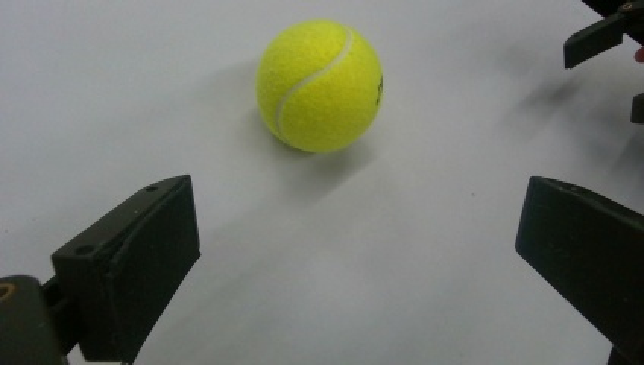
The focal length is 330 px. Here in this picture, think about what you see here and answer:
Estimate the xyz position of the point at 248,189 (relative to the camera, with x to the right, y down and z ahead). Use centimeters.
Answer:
(-3.9, 0.3, 17.5)

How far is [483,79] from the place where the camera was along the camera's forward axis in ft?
0.900

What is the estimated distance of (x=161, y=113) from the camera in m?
0.182

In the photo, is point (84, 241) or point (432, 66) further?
point (432, 66)

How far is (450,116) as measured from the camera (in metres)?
0.243

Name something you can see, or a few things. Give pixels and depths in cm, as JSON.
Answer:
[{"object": "tennis ball", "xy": [319, 85], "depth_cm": 14.4}]

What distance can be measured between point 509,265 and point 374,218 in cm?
8.9

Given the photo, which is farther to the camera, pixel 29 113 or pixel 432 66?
pixel 432 66

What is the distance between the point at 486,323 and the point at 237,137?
0.171 meters

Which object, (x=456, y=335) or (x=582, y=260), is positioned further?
(x=456, y=335)

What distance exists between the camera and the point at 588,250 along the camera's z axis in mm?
75

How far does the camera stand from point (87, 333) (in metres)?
0.060

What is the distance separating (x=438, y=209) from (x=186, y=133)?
15.4 cm

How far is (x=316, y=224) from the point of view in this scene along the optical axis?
0.177 m

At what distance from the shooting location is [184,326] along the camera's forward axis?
0.140 metres

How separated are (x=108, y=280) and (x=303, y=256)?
0.372 ft

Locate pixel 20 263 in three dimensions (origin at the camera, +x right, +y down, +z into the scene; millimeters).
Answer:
(-124, 33, 135)

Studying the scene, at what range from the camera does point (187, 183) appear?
87 millimetres
